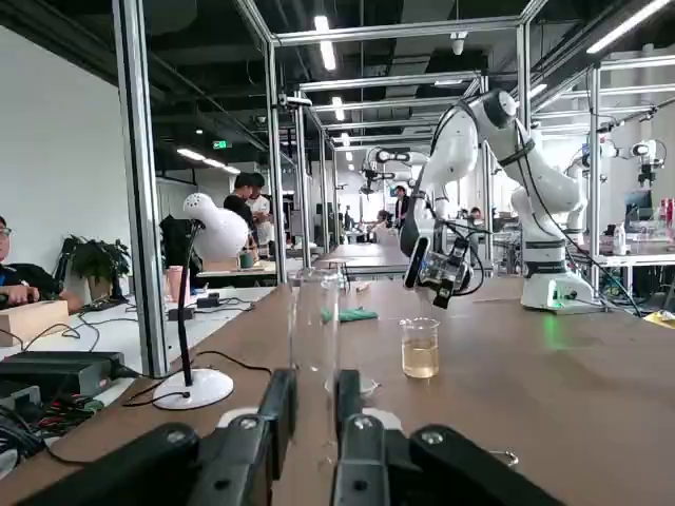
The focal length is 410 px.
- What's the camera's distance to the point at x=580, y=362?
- I'd say 793 millimeters.
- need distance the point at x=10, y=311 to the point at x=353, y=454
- Around 1443 millimeters, point to point.
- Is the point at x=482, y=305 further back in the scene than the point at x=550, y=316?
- Yes.
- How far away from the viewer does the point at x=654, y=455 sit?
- Approximately 486 millimeters.
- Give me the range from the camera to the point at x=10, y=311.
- Roughly 1172 millimeters from the viewpoint.
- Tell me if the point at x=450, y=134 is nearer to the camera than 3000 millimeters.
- Yes.
